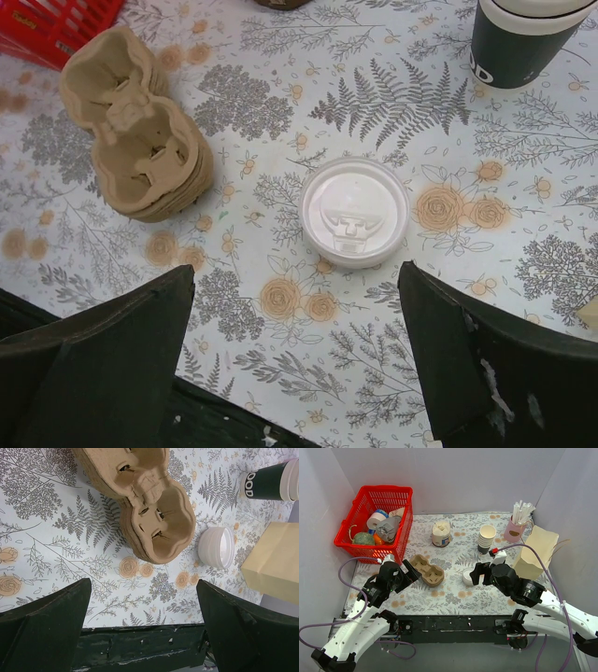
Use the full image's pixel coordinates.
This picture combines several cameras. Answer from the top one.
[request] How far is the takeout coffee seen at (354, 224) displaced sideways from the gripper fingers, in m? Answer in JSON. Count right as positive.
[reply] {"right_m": 0.047}
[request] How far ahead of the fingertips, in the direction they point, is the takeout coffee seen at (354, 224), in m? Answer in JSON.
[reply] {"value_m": 0.121}
